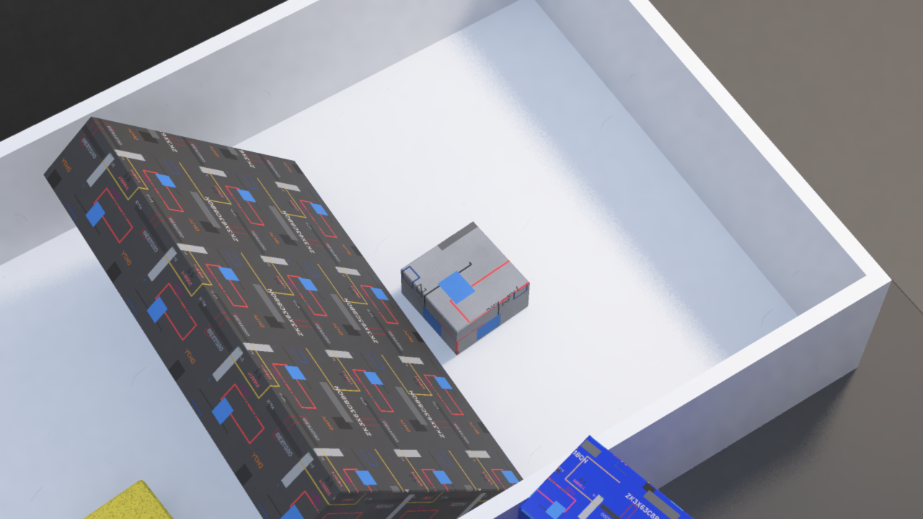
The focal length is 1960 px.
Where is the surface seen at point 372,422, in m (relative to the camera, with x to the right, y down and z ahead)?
(-0.053, 0.098, 1.175)

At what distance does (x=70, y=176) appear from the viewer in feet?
3.999

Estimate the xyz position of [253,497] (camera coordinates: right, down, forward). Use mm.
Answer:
(-119, 136, 1119)

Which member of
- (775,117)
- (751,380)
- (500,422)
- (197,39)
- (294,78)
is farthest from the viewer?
(775,117)

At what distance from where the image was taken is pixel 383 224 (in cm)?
140.1

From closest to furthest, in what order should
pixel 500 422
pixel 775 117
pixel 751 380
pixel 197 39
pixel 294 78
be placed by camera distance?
pixel 751 380 < pixel 500 422 < pixel 294 78 < pixel 197 39 < pixel 775 117

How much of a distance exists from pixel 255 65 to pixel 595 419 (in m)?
0.342

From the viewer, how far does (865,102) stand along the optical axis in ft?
8.282

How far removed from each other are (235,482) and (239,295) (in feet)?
0.579

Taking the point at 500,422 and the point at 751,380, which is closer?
the point at 751,380

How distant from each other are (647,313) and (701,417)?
143 millimetres

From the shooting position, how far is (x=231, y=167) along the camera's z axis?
130.4 centimetres

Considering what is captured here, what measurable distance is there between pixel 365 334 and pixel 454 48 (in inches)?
12.19

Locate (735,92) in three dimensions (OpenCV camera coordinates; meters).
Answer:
(0.355, -0.216, 2.531)

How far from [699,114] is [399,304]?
246 millimetres

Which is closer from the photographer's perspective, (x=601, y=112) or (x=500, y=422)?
(x=500, y=422)

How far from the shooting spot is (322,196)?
1412 millimetres

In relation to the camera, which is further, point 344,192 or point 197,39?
point 197,39

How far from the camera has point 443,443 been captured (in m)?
1.220

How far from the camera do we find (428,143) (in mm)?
1437

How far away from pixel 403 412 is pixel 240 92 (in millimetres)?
300

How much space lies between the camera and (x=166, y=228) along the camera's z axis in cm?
117.4

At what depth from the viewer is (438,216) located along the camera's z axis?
1404 millimetres
